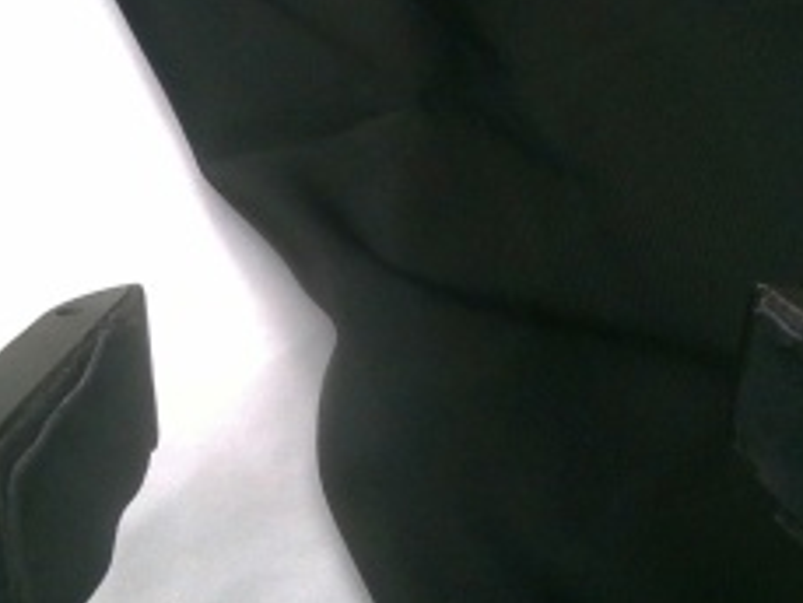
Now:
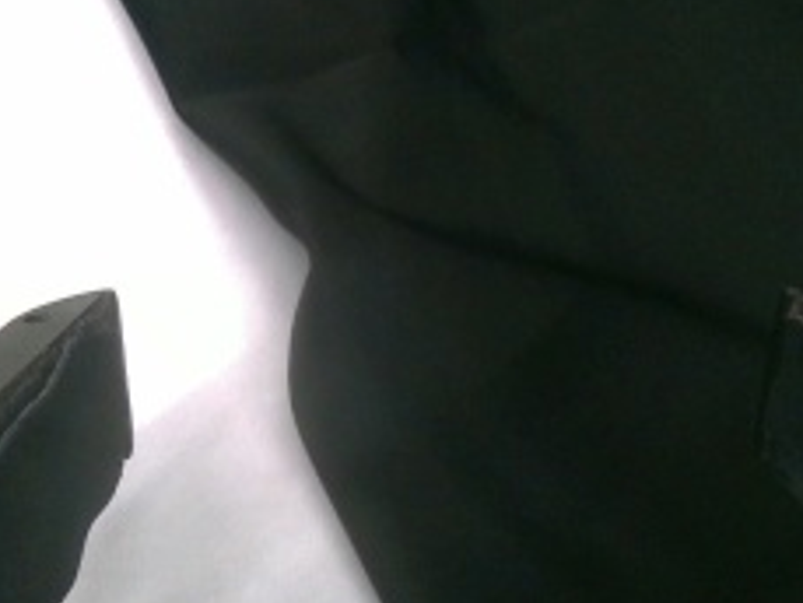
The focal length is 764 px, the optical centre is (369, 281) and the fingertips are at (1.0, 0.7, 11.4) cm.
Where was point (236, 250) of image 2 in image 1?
[264, 317]
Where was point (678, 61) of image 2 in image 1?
[707, 102]
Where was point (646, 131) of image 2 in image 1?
[675, 175]
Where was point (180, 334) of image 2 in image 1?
[207, 396]
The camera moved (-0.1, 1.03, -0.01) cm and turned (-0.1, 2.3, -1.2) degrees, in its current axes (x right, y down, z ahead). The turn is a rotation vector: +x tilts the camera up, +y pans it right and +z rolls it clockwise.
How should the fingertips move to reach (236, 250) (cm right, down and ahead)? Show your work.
Same point in image 1: (264, 317)
Lens distortion: small
Without the rotation = (264, 317) rotated by (0.1, -2.3, 1.2) degrees = (232, 313)
Parallax in y = 313 − 250 = 63 px
Pixels from centre = 313 − 281 = 32 px
Depth = (focal length × move down − pixels from centre × move ahead) ÷ parallax = (764 × 1.03 − 32 × (-0.01)) ÷ 63 = (786.92 − (-0.32)) ÷ 63 = 787.24 ÷ 63 = 12.5 cm
Right of the camera = (x − centre x) × depth ÷ focal length = (236 − 369) × 12.5 ÷ 764 = -2.2 cm
Down from the camera = (y − centre y) × depth ÷ focal length = (250 − 281) × 12.5 ÷ 764 = -0.5 cm
From the fingertips = (right, down, depth) − fingertips = (-2.2, -0.5, 12.5) − (1.0, 0.7, 11.4) = (-3.2, -1.2, 1.1) cm
Between the fingers? maybe
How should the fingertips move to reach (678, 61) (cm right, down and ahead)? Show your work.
Same point in image 1: (707, 102)
Lens distortion: small
Without the rotation = (707, 102) rotated by (0.1, -2.3, 1.2) degrees = (675, 110)
Parallax in y = 110 − 61 = 49 px
Pixels from centre = 110 − 281 = -171 px
Depth = (focal length × move down − pixels from centre × move ahead) ÷ parallax = (764 × 1.03 − (-171) × (-0.01)) ÷ 49 = (786.92 − 1.71) ÷ 49 = 785.21 ÷ 49 = 16.0 cm
Right of the camera = (x − centre x) × depth ÷ focal length = (678 − 369) × 16.0 ÷ 764 = 6.5 cm
Down from the camera = (y − centre y) × depth ÷ focal length = (61 − 281) × 16.0 ÷ 764 = -4.6 cm
From the fingertips = (right, down, depth) − fingertips = (6.5, -4.6, 16.0) − (1.0, 0.7, 11.4) = (5.5, -5.3, 4.6) cm
Between the fingers? no
